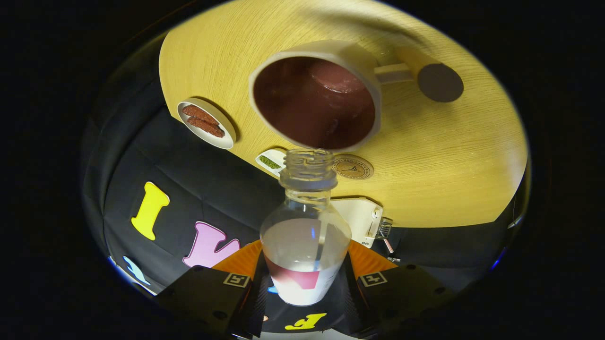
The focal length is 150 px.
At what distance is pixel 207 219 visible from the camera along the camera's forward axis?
0.544 metres

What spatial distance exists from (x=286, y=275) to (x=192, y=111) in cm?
45.9

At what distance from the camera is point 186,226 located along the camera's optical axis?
0.496m

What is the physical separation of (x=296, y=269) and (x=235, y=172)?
640 mm

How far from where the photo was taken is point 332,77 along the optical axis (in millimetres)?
139

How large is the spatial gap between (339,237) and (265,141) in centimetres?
35.5

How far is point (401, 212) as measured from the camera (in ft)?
1.690

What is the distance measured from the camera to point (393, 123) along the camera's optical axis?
0.627 ft

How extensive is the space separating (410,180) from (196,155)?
0.803 meters

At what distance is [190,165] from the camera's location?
0.556m

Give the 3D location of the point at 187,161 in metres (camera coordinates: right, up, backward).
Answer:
(-0.541, 0.077, -0.553)

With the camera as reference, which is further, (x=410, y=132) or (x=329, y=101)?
(x=410, y=132)

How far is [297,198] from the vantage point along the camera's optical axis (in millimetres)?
89

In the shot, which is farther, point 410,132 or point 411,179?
point 411,179

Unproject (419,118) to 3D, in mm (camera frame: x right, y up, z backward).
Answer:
(157, 93, -158)

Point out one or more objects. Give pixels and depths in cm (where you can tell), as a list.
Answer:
- wooden desk (439,165)
- dark round disc (439,83)
- small round dish (206,123): 33.4 cm
- cup (315,97): 15.0 cm
- round brown coaster (352,167): 33.8 cm

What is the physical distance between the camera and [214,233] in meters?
0.542

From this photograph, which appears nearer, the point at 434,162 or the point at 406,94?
the point at 406,94
